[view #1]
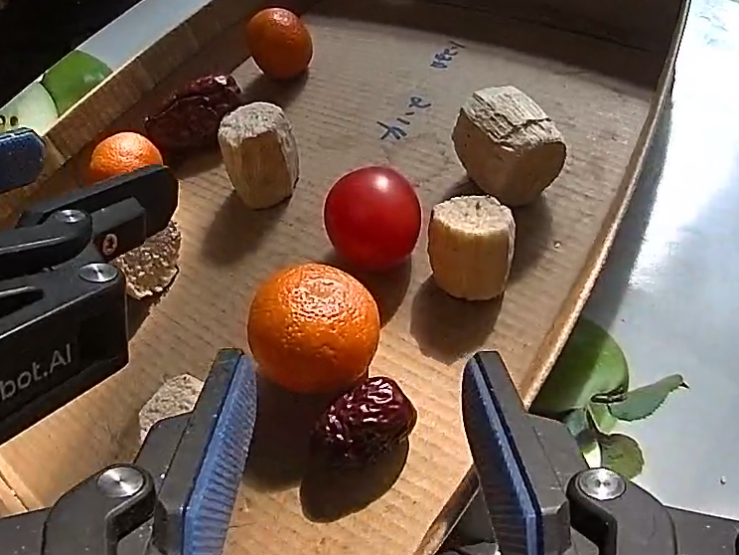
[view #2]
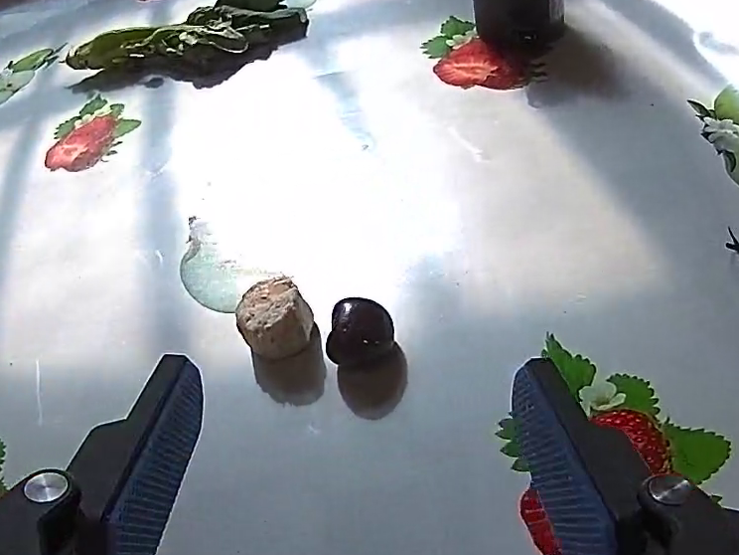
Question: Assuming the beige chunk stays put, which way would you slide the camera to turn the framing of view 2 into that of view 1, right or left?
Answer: left

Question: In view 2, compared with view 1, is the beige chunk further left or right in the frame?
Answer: left

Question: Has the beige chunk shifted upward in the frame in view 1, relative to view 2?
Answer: yes

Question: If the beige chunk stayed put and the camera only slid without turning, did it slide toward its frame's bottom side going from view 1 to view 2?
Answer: no

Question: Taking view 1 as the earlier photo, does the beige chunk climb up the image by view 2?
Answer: no

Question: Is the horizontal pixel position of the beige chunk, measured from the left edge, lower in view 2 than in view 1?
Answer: yes

